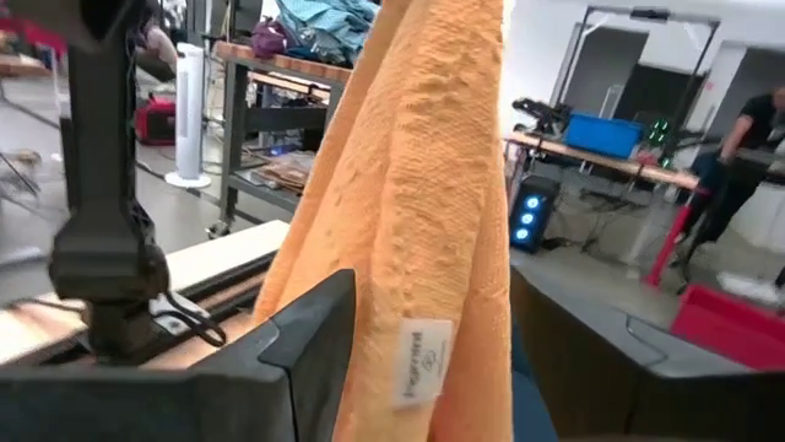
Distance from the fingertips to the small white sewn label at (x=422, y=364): 1 inch.
